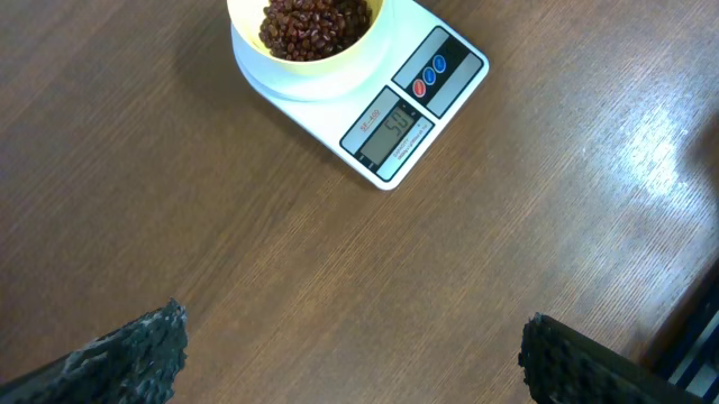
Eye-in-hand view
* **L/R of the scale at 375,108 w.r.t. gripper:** right
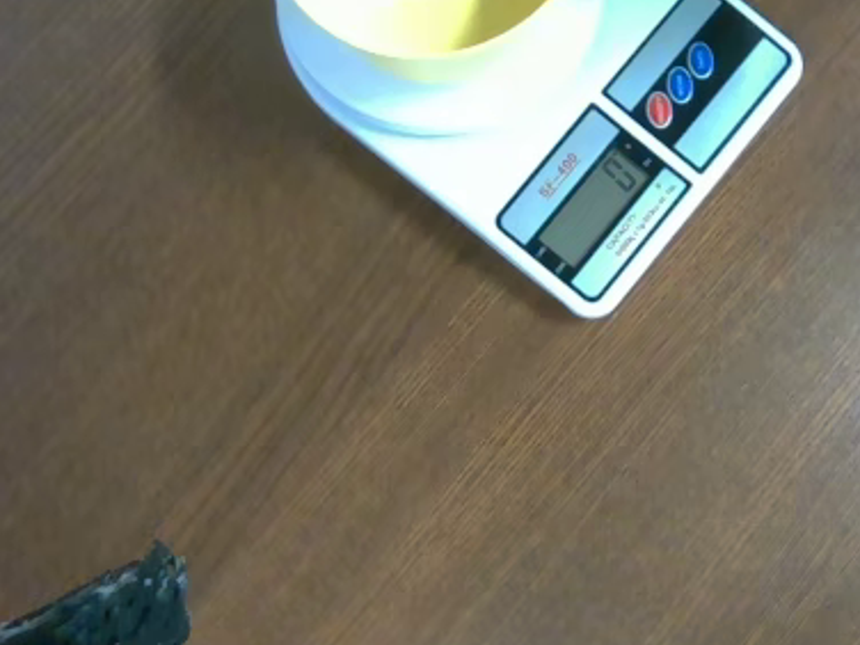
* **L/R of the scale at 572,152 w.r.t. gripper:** right
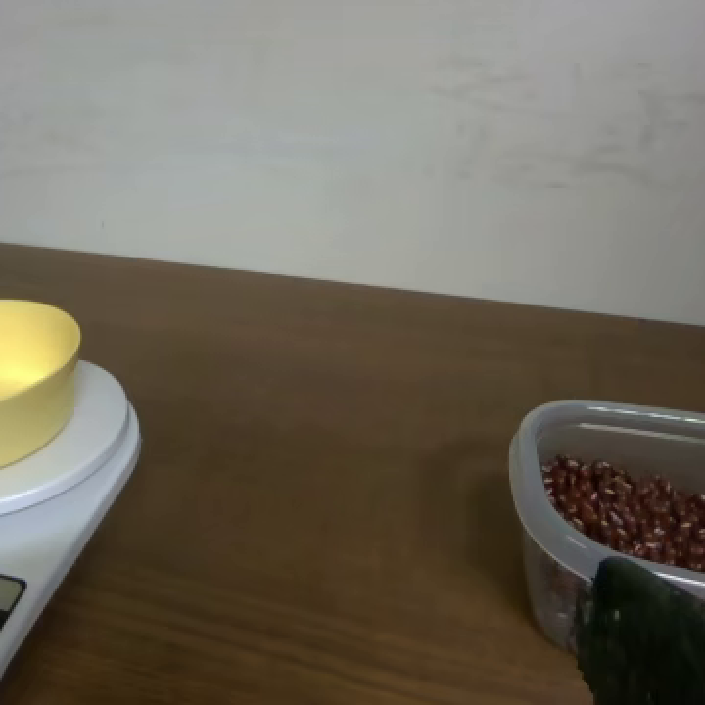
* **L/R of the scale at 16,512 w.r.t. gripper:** left
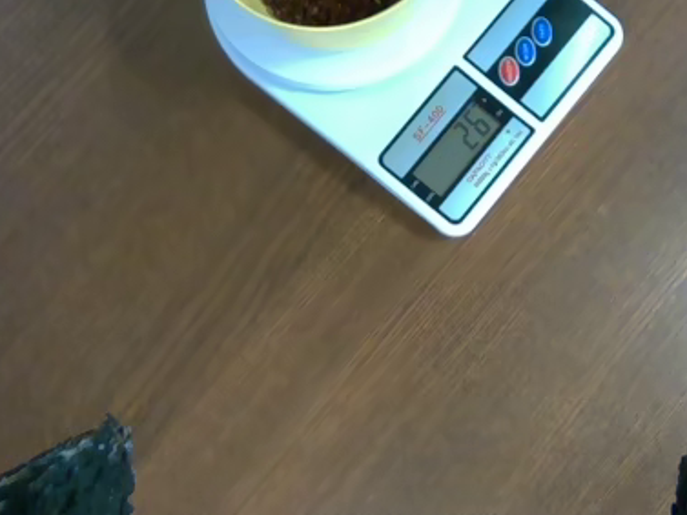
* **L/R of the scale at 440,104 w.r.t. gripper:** right
